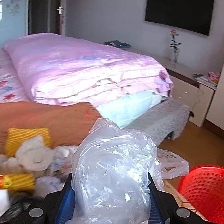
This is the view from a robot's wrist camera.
1. Find which of the yellow wrapper at 3,181 and the spot at pixel 218,28 lies farther from the camera.
Farther: the spot at pixel 218,28
2. In terms of depth, which comes first from the camera: the spot at pixel 215,37 or the spot at pixel 61,46?
That would be the spot at pixel 61,46.
3. I'd like to know the distance between the spot at pixel 155,5 and the yellow wrapper at 3,181. (Unit: m)
2.39 metres
4. Is the spot at pixel 98,87 located more distant from the camera compared to the spot at pixel 120,29? Write 1 for yes and 0 for no.
0
5. What distance separates the spot at pixel 164,25 from the camera? (Unit: m)
That's 2.03 metres.
6. Along the viewing direction, how far away is the spot at pixel 155,5? (Unit: m)
I'd estimate 1.98 metres.
